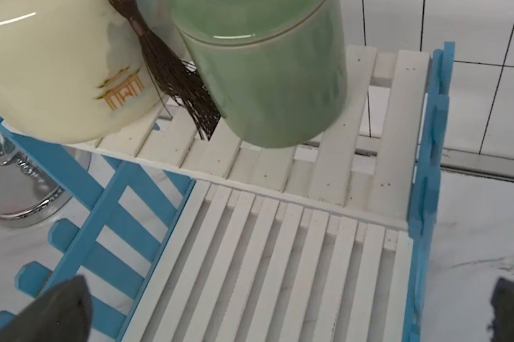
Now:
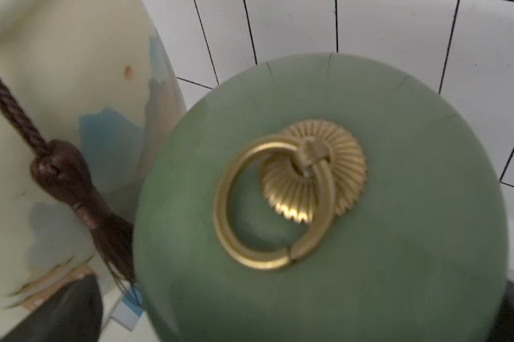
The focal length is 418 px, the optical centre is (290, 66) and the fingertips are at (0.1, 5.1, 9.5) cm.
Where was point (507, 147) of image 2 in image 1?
[417, 23]
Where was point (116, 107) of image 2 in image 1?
out of view
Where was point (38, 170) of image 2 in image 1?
out of view
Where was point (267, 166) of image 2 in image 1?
out of view
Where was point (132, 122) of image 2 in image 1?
out of view
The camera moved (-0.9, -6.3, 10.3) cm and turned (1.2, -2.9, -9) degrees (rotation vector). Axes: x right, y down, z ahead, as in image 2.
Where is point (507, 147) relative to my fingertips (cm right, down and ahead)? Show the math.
Same point in image 1: (417, 23)
Lens distortion: small, but non-square pixels can throw off triangulation
Depth ≈ 30.8 cm
Right of the camera ≈ 16.0 cm
Down from the camera ≈ 5.6 cm
Offset = (right, down, depth) − fingertips = (16.0, 5.6, 30.8) − (0.1, 5.1, 9.5) = (15.9, 0.5, 21.3) cm
Between the fingers? no
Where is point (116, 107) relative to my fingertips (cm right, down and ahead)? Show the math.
Same point in image 1: out of view, so can't triangulate
Depth ≈ 12.3 cm
Right of the camera = (x − centre x) × depth / focal length = (116 − 290) × 12.3 / 418 = -5.1 cm
Down from the camera = (y − centre y) × depth / focal length = (107 − 66) × 12.3 / 418 = 1.2 cm
Offset = (right, down, depth) − fingertips = (-5.1, 1.2, 12.3) − (0.1, 5.1, 9.5) = (-5.2, -3.9, 2.8) cm
Between the fingers? no
